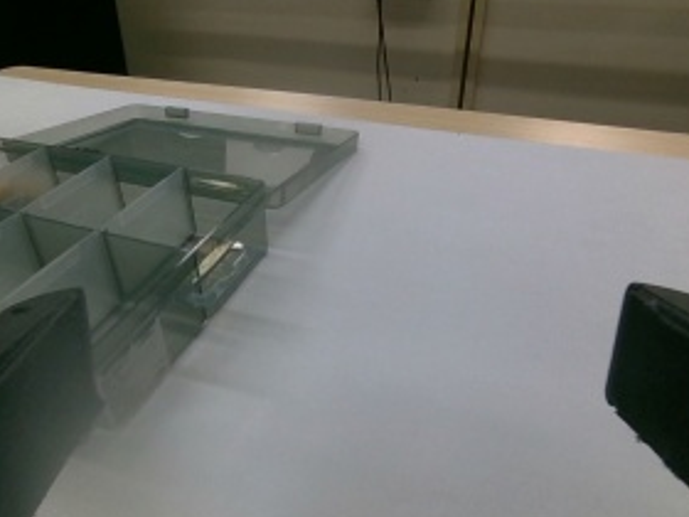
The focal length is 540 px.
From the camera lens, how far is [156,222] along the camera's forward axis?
258 millimetres

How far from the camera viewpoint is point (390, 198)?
32.7cm

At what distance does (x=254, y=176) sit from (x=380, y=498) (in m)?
0.230

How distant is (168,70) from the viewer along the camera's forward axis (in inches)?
66.02

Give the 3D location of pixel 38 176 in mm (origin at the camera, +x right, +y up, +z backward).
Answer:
(-176, 48, -295)

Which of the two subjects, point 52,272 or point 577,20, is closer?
point 52,272

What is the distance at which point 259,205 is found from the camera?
0.254m

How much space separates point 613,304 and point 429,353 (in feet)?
0.297

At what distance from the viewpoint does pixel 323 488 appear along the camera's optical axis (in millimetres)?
173

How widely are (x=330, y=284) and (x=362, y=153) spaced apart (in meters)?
0.148

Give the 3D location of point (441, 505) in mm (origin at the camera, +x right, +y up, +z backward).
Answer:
(30, -78, -169)

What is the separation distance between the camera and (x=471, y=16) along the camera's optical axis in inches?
55.55

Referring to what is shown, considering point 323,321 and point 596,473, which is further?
point 323,321

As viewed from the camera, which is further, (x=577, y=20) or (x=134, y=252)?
(x=577, y=20)

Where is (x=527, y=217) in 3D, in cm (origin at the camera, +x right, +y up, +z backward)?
(10.1, 2.2, -30.7)

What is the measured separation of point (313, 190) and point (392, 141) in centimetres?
8.9

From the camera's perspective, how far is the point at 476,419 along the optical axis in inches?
7.68

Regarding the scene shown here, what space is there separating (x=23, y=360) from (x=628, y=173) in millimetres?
363

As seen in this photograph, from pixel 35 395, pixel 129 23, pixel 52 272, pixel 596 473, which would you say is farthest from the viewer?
pixel 129 23

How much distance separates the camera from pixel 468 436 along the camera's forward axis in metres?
0.189

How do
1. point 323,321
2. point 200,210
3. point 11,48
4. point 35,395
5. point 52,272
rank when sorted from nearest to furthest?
1. point 35,395
2. point 52,272
3. point 323,321
4. point 200,210
5. point 11,48

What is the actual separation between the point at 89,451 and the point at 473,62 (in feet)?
4.875

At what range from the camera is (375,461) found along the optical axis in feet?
0.593
